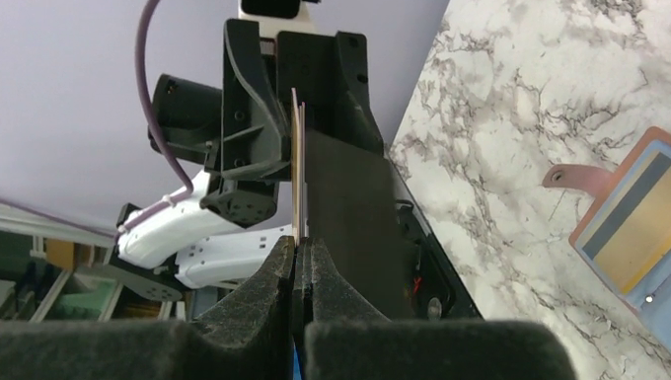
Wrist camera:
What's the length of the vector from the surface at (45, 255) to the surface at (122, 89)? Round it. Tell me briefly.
The distance is about 2.21 metres.
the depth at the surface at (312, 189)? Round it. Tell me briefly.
It's about 0.18 metres away.
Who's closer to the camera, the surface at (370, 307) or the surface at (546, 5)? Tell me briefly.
Closer: the surface at (370, 307)
